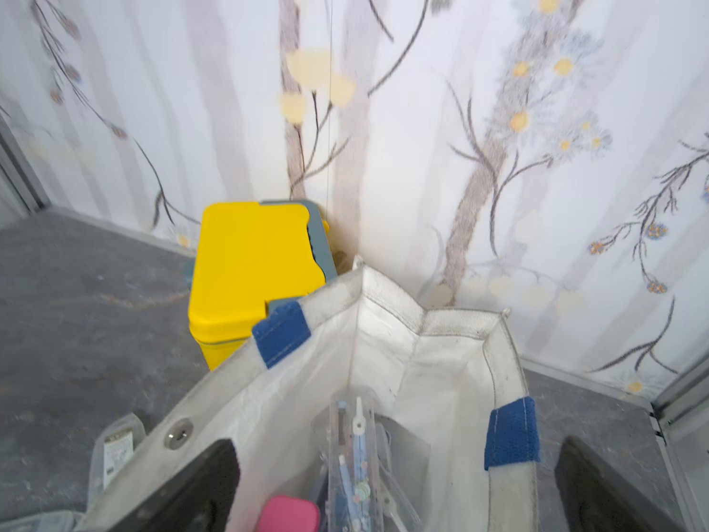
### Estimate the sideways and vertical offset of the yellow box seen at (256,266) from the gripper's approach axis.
Left by 17.2 centimetres / down by 8.2 centimetres.

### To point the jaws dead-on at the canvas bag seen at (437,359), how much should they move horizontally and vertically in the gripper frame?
Right by 3.8 centimetres / down by 9.5 centimetres.

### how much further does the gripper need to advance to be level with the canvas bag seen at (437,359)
15.6 centimetres.

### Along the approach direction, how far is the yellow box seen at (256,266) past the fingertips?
30.4 centimetres.

